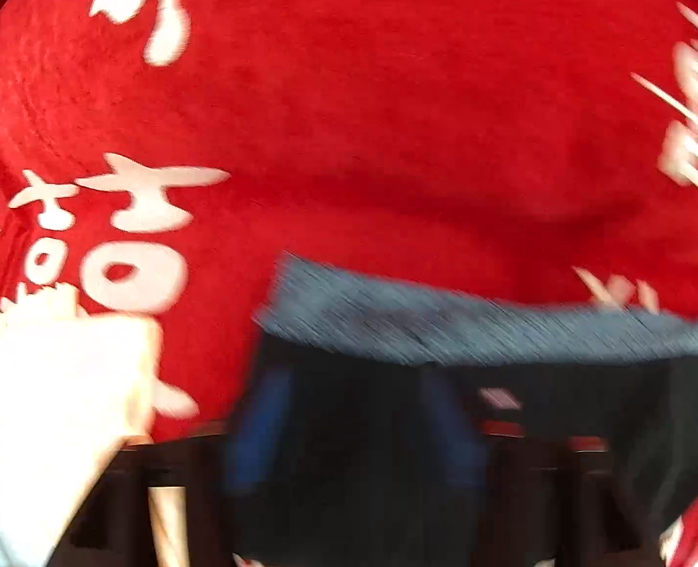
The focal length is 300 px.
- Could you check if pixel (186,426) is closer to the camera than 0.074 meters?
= No
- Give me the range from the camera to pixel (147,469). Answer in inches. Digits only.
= 2.1
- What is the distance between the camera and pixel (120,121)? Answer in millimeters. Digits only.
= 169
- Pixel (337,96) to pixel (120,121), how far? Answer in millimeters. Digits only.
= 183
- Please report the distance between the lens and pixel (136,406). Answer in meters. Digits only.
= 0.149
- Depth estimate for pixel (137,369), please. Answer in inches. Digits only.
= 6.2
